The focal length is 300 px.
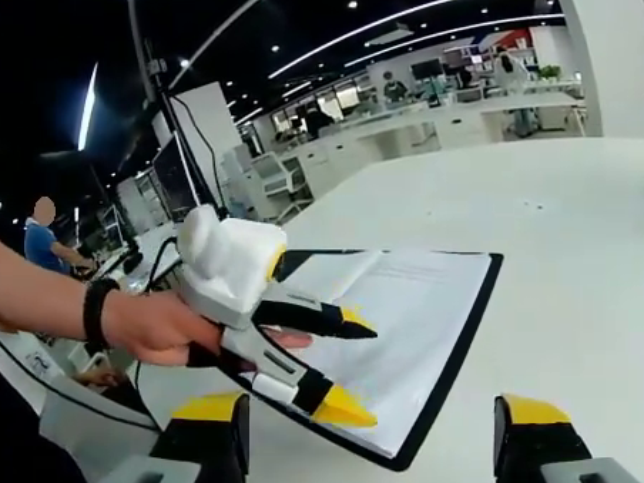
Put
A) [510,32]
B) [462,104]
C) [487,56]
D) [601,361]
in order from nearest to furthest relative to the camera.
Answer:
1. [601,361]
2. [462,104]
3. [487,56]
4. [510,32]

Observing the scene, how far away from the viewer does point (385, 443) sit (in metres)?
0.205

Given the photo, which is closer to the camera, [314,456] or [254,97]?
[314,456]

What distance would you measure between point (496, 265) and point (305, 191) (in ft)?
10.765

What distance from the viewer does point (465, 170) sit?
2.506ft

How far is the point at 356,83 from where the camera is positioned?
18.058ft

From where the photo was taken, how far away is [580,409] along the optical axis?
14.5cm

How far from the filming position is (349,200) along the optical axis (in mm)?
895

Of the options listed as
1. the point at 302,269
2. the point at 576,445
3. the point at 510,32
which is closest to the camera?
the point at 576,445

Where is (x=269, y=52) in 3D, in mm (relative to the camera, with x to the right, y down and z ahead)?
(-1030, -3356, 4546)

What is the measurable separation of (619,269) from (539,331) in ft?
0.516

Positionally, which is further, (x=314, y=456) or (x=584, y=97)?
(x=584, y=97)

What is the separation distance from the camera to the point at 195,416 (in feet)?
0.375

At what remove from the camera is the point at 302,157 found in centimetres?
312.6

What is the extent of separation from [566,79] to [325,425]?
6.059 metres

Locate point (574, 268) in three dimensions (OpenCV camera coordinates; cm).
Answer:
(31.4, 2.7, 28.0)

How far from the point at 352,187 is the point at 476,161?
1.393ft

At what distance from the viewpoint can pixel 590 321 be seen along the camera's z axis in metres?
0.208

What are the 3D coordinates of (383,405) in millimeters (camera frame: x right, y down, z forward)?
(52, 147, 238)

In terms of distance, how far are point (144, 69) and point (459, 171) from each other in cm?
80.9

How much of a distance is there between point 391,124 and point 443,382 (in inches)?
112.17

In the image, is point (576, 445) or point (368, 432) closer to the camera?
point (576, 445)

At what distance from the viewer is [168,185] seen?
0.776 m
